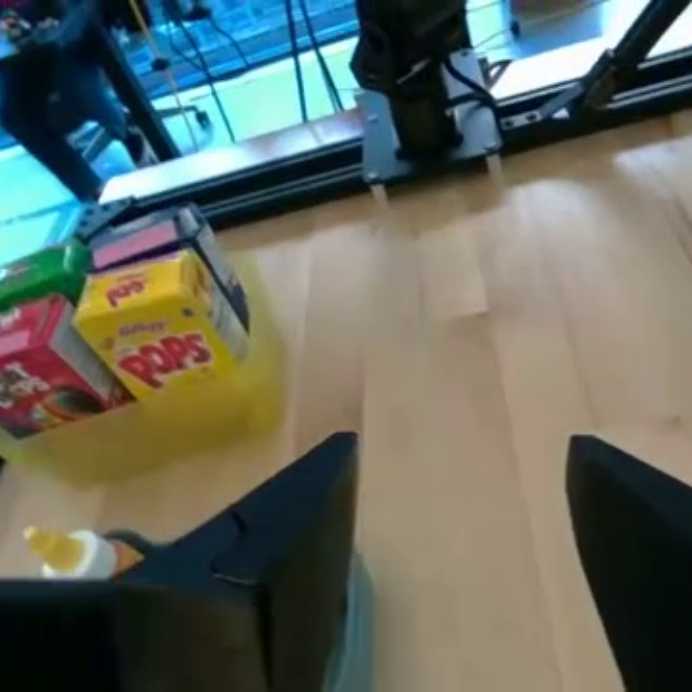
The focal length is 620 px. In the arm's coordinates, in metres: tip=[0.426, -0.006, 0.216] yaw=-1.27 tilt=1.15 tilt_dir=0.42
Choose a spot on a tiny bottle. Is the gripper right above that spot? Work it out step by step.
Tiny bottle: pixel (83, 556)
Where the gripper would land: below the picture
Offset right in the picture ≈ -0.188 m
Offset up in the picture ≈ 0.065 m
Picture right, in the arm's axes = (cos(yaw), sin(yaw)) = (cos(-1.27), sin(-1.27)) = (0.296, -0.955)
Picture up, in the arm's axes = (-sin(yaw), cos(yaw)) = (0.955, 0.296)
Move = offset right × picture right + offset up × picture up = -0.188 × (0.296, -0.955) + 0.065 × (0.955, 0.296) = (0.006, 0.199) m
Goal = tip + move = (0.426, -0.006) + (0.006, 0.199) = (0.432, 0.193) m
Length of the move = √(0.006² + 0.199²) = 0.199 m
Lined up (within 0.02 m)? 0.199 ≥ 0.02, so no
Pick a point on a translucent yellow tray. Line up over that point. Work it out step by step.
Translucent yellow tray: pixel (202, 414)
Where the gripper would land: below the picture
Offset right in the picture ≈ -0.192 m
Offset up in the picture ≈ 0.192 m
Picture right, in the arm's axes = (cos(yaw), sin(yaw)) = (cos(-1.27), sin(-1.27)) = (0.296, -0.955)
Picture up, in the arm's axes = (-sin(yaw), cos(yaw)) = (0.955, 0.296)
Move = offset right × picture right + offset up × picture up = -0.192 × (0.296, -0.955) + 0.192 × (0.955, 0.296) = (0.127, 0.240) m
Goal = tip + move = (0.426, -0.006) + (0.127, 0.240) = (0.553, 0.234) m
Length of the move = √(0.127² + 0.240²) = 0.272 m
Lined up already (within 0.02 m)? 0.272 ≥ 0.02, so no
